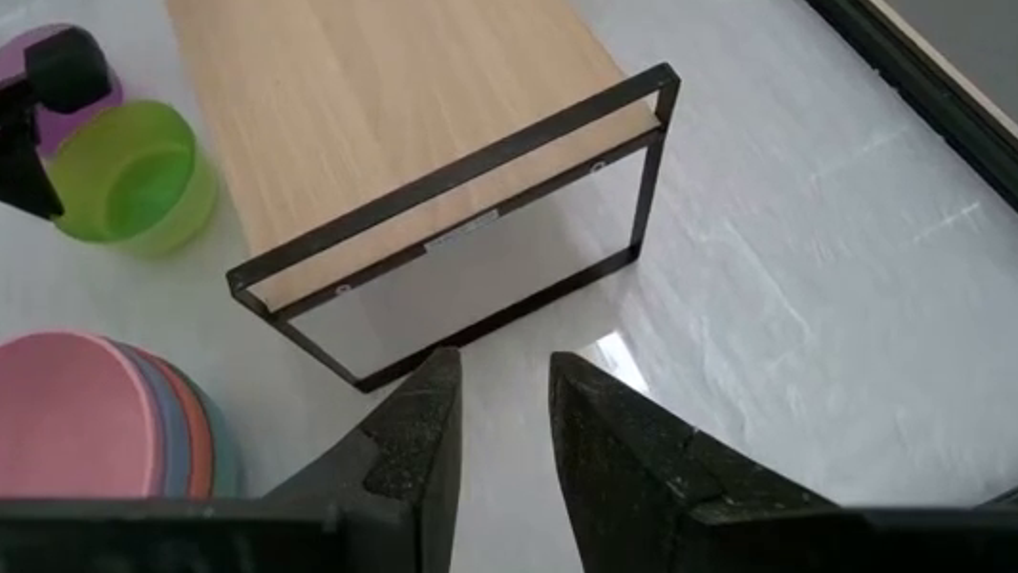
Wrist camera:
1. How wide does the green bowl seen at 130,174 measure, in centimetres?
Approx. 11.6 cm.
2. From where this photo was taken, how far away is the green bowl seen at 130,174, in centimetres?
Approx. 51.2 cm.
